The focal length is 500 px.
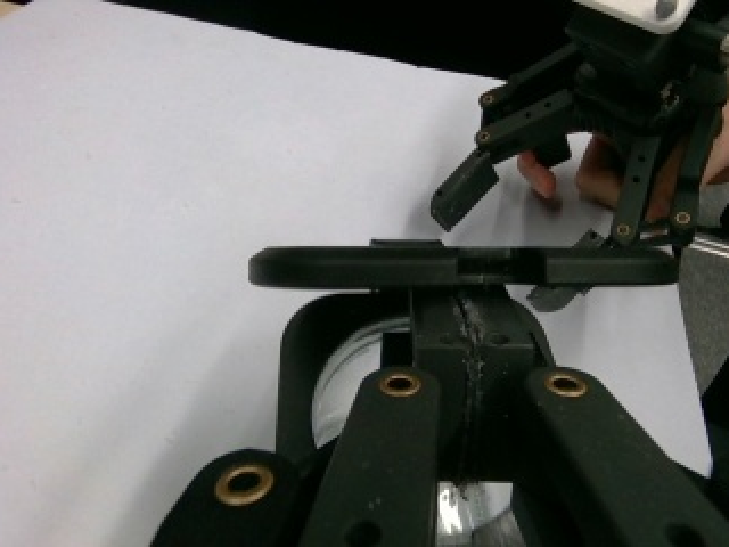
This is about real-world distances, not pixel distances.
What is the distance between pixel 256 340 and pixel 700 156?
0.20 meters

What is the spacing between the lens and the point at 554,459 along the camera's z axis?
0.06 meters

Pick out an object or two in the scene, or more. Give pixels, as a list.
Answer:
- jar (351, 379)
- lid (461, 267)

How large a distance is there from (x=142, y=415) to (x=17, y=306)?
0.09 meters

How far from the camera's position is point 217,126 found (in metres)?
0.33

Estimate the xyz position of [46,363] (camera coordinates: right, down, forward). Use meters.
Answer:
(-0.132, 0.038, 0.218)

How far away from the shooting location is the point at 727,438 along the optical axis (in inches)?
12.83

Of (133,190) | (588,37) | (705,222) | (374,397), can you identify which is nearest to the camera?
(374,397)

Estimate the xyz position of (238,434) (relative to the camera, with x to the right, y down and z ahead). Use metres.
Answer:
(-0.050, 0.064, 0.201)

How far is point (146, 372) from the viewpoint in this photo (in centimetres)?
21.7

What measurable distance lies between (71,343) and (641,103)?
0.26 metres

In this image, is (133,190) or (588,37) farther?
(133,190)

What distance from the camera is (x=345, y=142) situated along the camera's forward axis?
0.32 meters

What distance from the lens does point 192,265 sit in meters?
0.26

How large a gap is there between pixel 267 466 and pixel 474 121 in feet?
1.07

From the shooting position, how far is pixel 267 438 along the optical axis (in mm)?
199

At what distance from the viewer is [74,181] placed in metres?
0.29

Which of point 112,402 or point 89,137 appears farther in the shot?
point 89,137
